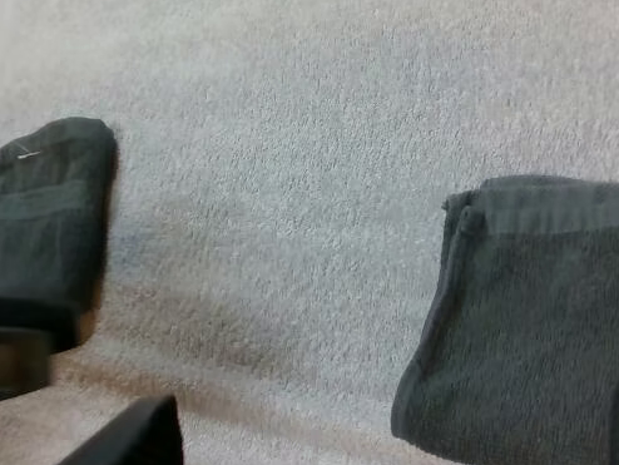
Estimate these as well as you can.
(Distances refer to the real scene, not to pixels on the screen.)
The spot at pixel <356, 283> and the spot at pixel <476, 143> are 11 centimeters apart.
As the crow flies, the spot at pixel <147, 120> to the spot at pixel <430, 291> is 28 centimeters.
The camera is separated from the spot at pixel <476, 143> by 44 centimeters.
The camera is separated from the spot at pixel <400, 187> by 46 centimeters.
